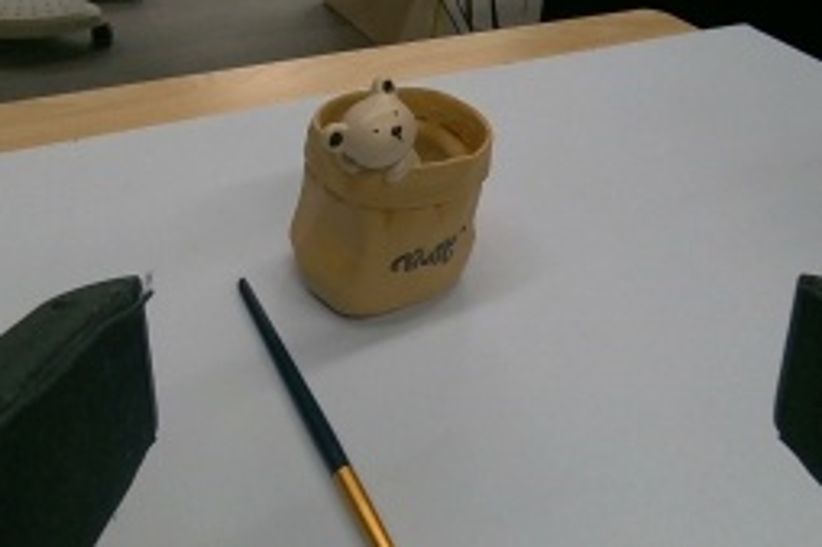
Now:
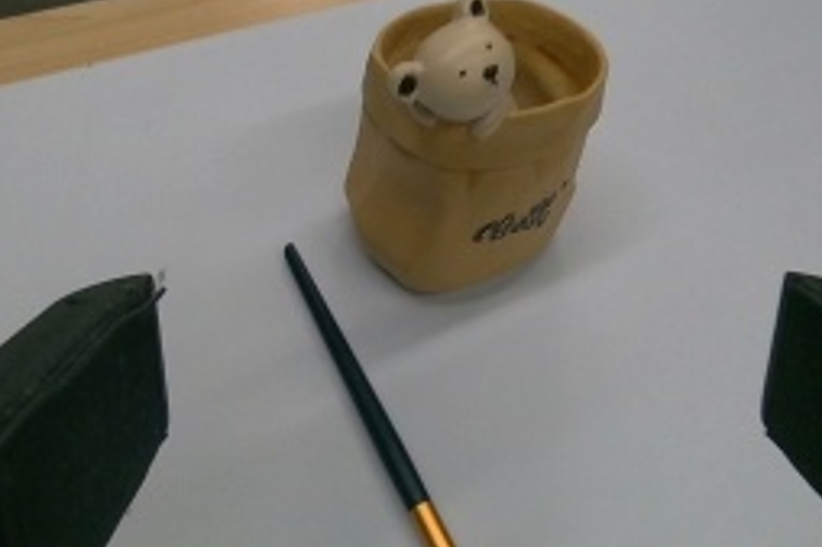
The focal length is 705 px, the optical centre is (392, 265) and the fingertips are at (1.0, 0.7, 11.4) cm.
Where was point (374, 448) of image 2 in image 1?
[308, 433]
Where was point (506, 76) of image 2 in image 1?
[409, 134]
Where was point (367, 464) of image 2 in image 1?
[302, 446]
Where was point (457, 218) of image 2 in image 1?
[377, 249]
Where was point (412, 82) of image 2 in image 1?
[339, 137]
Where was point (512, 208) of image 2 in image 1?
[421, 244]
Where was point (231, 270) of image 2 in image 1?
[191, 298]
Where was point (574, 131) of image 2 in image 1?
[468, 182]
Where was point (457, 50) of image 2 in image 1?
[373, 115]
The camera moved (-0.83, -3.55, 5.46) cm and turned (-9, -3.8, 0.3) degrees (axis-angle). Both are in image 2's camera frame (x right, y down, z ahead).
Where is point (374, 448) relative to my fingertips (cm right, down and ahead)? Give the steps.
Same point in image 1: (308, 433)
Lens distortion: small
With the camera's turn undone = (308, 433) rotated by (9, 3.8, -0.3) degrees = (357, 319)
Parallax in y = 319 − 448 = -129 px
Pixels from centre = 319 − 265 = 54 px
Depth = (focal length × move down − pixels from centre × move ahead) ÷ parallax = (705 × (-3.55) − 54 × 5.46) ÷ (-129) = (-2502.75 − 294.84) ÷ (-129) = -2797.59 ÷ (-129) = 21.7 cm
Right of the camera = (x − centre x) × depth ÷ focal length = (374 − 392) × 21.7 ÷ 705 = -0.6 cm
Down from the camera = (y − centre y) × depth ÷ focal length = (448 − 265) × 21.7 ÷ 705 = 5.6 cm
From the fingertips = (right, down, depth) − fingertips = (-0.6, 5.6, 21.7) − (1.0, 0.7, 11.4) = (-1.6, 4.9, 10.3) cm
Between the fingers? no
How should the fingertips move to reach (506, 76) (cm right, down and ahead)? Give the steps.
Same point in image 1: (409, 134)
Lens distortion: small
With the camera's turn undone = (409, 134) rotated by (9, 3.8, -0.3) degrees = (457, 14)
Parallax in y = 14 − 76 = -62 px
Pixels from centre = 14 − 265 = -251 px
Depth = (focal length × move down − pixels from centre × move ahead) ÷ parallax = (705 × (-3.55) − (-251) × 5.46) ÷ (-62) = (-2502.75 − (-1370.46)) ÷ (-62) = -1132.29 ÷ (-62) = 18.3 cm
Right of the camera = (x − centre x) × depth ÷ focal length = (506 − 392) × 18.3 ÷ 705 = 3.0 cm
Down from the camera = (y − centre y) × depth ÷ focal length = (76 − 265) × 18.3 ÷ 705 = -4.9 cm
From the fingertips = (right, down, depth) − fingertips = (3.0, -4.9, 18.3) − (1.0, 0.7, 11.4) = (2.0, -5.6, 6.9) cm
Between the fingers? no
